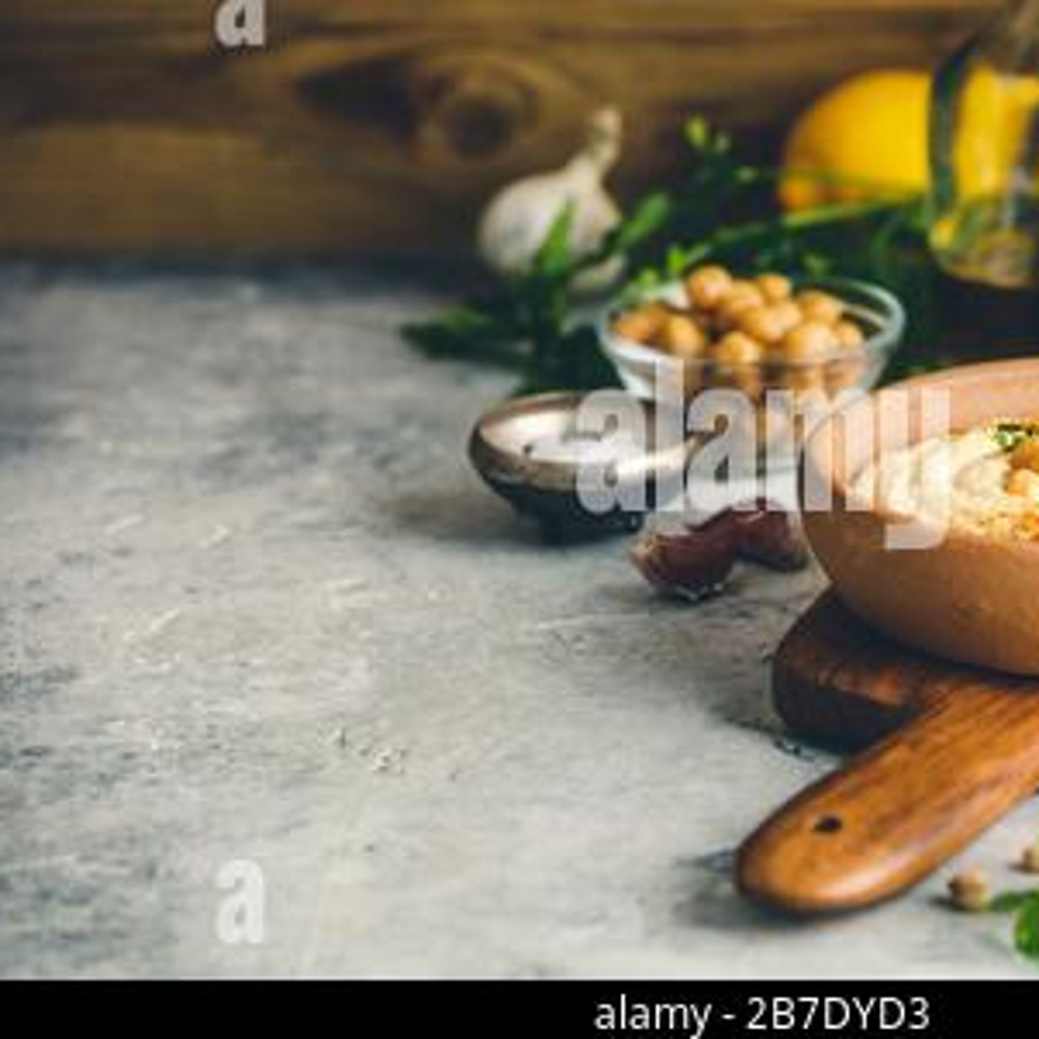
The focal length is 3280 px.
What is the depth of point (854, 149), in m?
1.242
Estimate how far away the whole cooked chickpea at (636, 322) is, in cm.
112.3
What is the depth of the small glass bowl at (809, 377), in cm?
110.5
